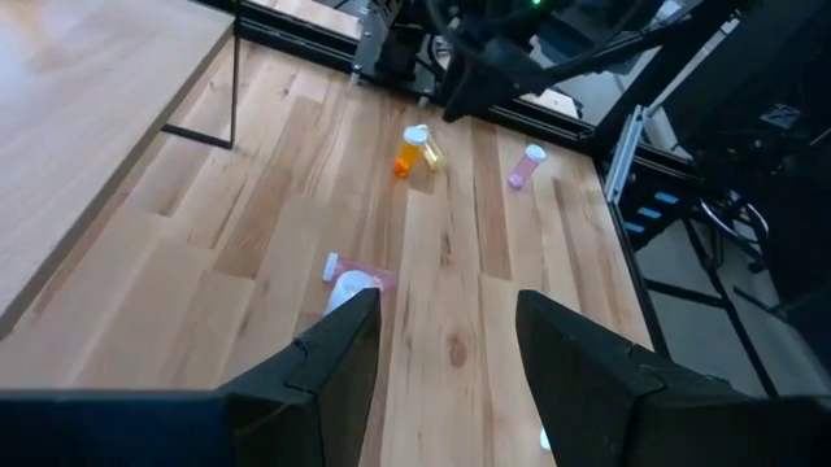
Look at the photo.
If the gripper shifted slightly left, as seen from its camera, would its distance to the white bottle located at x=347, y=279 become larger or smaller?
smaller

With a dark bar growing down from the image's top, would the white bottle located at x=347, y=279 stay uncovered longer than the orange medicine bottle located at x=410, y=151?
yes

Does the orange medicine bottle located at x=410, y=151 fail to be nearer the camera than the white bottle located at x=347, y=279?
yes

